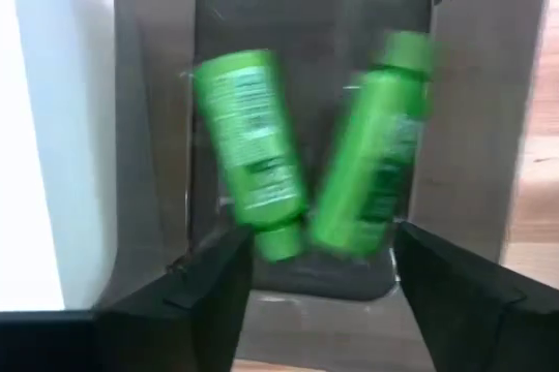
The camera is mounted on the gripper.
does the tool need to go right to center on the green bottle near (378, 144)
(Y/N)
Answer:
Y
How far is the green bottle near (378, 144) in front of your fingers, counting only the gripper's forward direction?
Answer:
4.8 cm
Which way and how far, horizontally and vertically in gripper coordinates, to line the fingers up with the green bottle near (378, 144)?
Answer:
right: 2.4 cm / up: 2.0 cm
